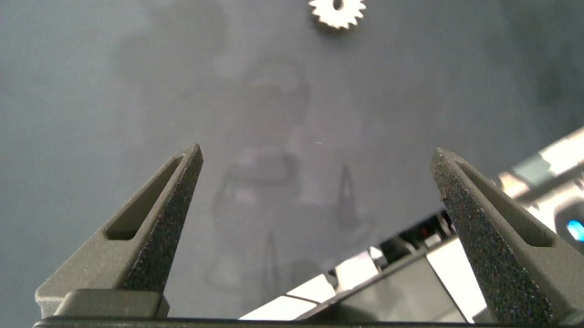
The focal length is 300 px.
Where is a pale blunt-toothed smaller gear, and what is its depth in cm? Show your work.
Location: (339, 17)
Edges: (315, 14), (362, 14)
Span in the image = 362 − 315 = 47 px
Physical span ≈ 4.2 cm
Distance = focal length × physical span / span in the image = 300 × 4.2 / 47 = 26.8 cm
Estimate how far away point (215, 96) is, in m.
0.269
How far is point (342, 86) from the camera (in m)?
0.282
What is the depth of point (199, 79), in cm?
26.7
